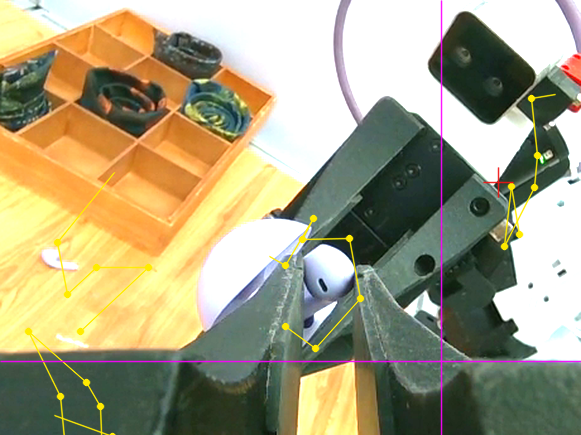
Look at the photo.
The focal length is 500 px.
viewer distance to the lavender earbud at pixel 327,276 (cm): 13.9
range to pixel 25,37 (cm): 68.6
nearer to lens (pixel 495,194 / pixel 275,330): pixel 275,330
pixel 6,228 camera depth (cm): 47.7
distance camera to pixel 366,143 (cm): 20.0
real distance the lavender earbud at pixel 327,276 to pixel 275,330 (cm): 4.9
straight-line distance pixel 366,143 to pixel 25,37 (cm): 65.7
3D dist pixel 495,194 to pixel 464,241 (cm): 2.4
